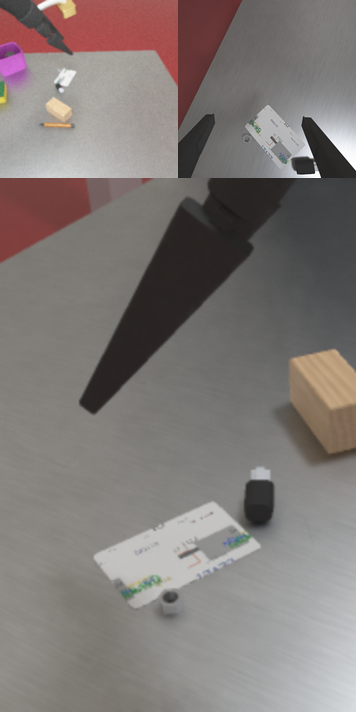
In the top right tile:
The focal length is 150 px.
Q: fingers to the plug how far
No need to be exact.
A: about 14 cm
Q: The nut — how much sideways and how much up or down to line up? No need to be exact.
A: left by 2 cm / down by 10 cm
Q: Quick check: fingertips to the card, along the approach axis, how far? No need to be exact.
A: about 8 cm
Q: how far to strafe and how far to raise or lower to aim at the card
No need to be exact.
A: right by 2 cm / down by 9 cm
